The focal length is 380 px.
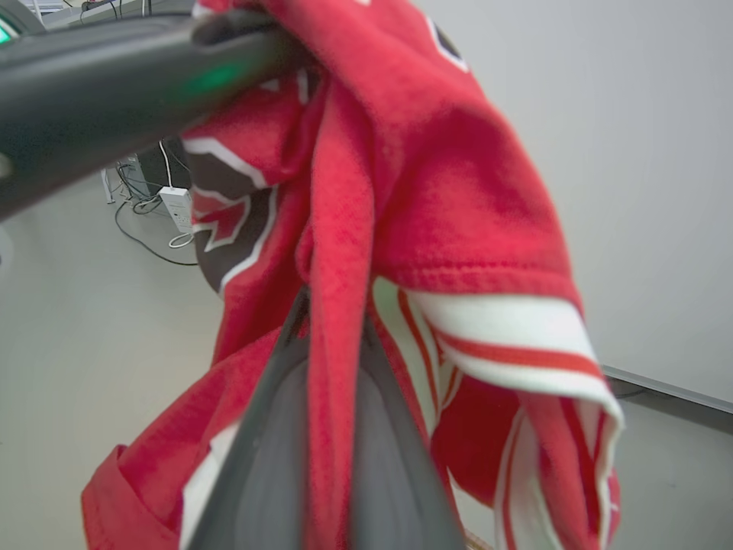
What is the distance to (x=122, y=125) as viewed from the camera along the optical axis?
0.06m

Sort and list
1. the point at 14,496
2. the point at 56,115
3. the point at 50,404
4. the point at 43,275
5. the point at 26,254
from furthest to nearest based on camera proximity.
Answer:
1. the point at 26,254
2. the point at 43,275
3. the point at 50,404
4. the point at 14,496
5. the point at 56,115

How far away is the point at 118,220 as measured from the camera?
59.63 inches

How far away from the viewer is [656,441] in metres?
0.64

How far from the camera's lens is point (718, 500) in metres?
0.56

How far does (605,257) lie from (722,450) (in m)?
0.38

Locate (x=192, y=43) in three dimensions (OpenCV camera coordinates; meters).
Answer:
(-0.030, -0.040, 0.060)

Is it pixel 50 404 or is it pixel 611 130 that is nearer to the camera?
pixel 611 130

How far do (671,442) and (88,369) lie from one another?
115.4 cm

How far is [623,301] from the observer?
2.016 ft

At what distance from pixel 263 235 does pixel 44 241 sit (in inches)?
71.84

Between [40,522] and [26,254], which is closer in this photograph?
[40,522]

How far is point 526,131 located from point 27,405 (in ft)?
3.54

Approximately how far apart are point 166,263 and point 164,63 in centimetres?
129.9

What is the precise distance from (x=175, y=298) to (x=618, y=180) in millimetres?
1036

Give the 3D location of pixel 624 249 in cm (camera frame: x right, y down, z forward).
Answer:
(38.1, -3.8, 57.9)

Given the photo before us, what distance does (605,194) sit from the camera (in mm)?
558

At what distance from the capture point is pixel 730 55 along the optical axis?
1.402ft

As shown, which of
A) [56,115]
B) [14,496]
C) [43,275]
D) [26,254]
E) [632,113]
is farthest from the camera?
[26,254]

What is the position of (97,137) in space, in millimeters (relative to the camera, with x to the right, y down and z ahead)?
(-46, -24, 59)

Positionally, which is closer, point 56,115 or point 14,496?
point 56,115

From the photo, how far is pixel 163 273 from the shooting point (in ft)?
3.74

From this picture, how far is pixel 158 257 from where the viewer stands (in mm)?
1230
